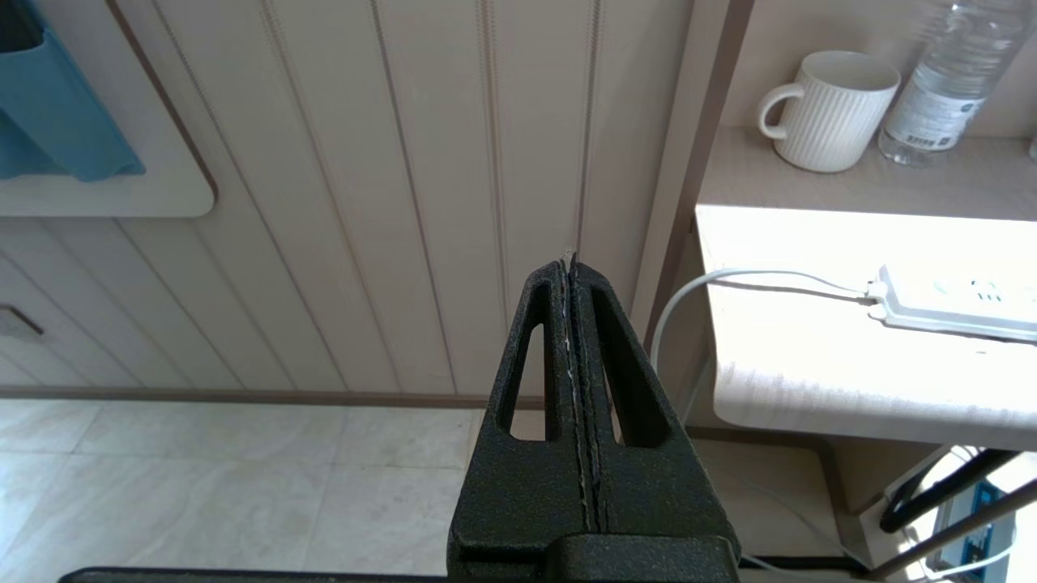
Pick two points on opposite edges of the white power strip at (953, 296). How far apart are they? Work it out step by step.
Actual span ≈ 5.1 cm
Endpoints: (950, 331), (957, 268)
Apparent span = √((957 - 950)² + (331 - 268)²) = 63 px
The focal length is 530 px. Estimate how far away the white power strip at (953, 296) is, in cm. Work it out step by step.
Distance = focal length × actual span / apparent span = 530 × 5.1 / 63 = 42.9 cm
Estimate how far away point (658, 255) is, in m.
0.627
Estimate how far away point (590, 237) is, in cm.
80.2
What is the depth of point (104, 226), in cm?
81.1
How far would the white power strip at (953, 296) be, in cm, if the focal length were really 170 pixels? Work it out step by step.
Distance = focal length × actual span / apparent span = 170 × 5.1 / 63 = 13.8 cm
